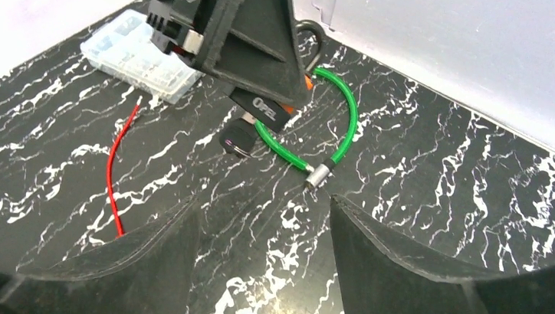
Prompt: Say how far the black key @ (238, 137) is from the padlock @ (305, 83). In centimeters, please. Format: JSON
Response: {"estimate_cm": 5.6}

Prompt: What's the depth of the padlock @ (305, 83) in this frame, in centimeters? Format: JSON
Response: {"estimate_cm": 21.1}

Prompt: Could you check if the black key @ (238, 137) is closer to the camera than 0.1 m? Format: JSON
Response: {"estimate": false}

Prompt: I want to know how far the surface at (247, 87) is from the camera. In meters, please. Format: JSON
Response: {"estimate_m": 0.184}

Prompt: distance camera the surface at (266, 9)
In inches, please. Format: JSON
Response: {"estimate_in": 6.9}

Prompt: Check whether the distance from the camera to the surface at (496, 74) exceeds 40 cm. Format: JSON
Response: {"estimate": true}

